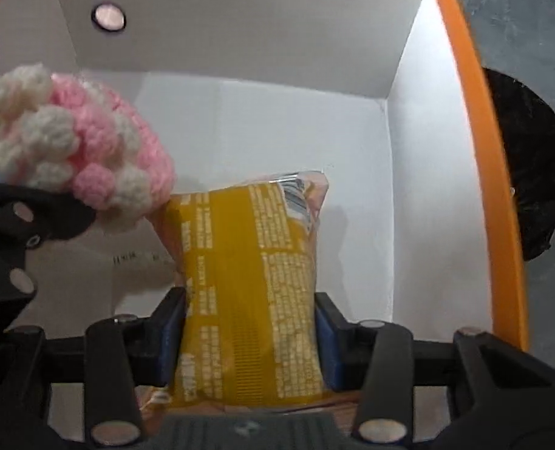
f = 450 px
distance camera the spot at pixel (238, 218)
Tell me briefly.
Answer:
About 14.2 cm.
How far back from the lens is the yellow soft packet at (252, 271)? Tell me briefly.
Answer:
Estimated at 12.9 cm.
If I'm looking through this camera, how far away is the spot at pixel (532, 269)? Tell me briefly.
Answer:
About 71.4 cm.
